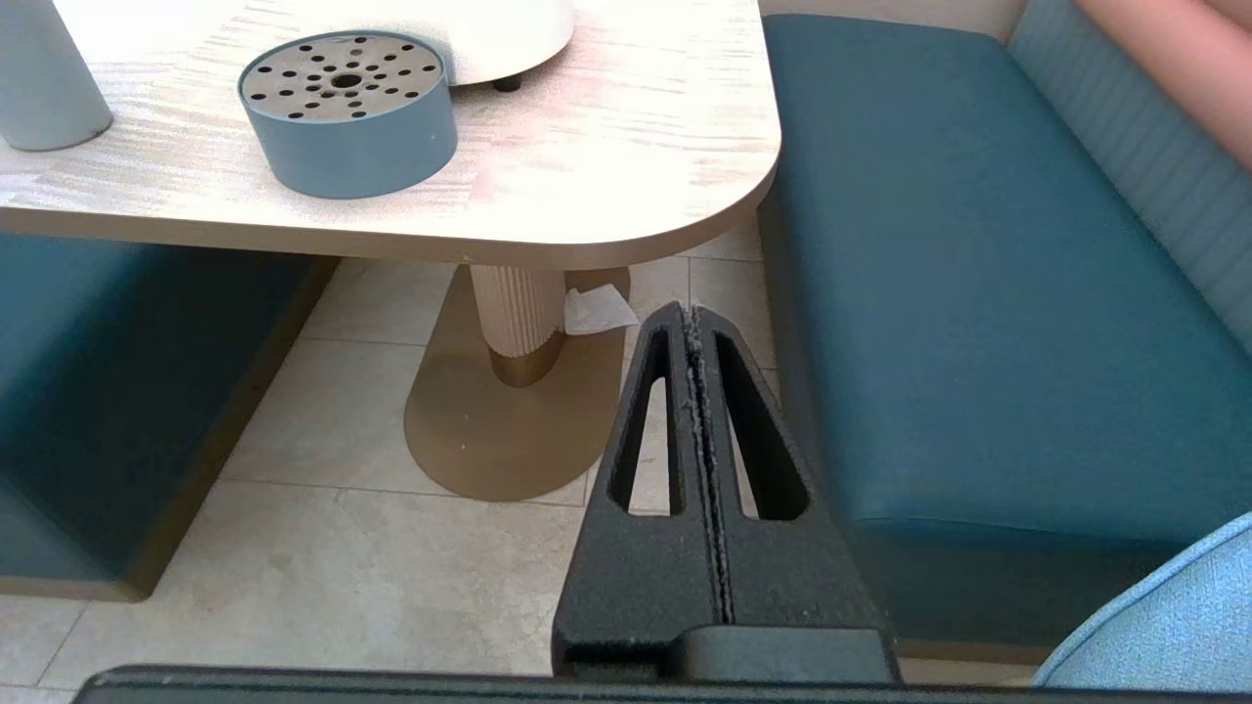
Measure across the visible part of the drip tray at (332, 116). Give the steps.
Actual size ≈ 11.1 cm
Edge pixels: (253, 127), (450, 102)
Size in the image = √((450 - 253)² + (127 - 102)²) = 199 px
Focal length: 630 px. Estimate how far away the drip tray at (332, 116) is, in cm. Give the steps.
Distance from the camera = focal length · actual size / size in the image = 630 · 11.1 / 199 = 35.1 cm
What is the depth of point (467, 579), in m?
0.954
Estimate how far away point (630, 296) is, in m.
1.370
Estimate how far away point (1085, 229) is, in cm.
82.3
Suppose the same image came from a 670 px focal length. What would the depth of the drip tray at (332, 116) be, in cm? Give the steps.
Distance from the camera = focal length · actual size / size in the image = 670 · 11.1 / 199 = 37.4 cm
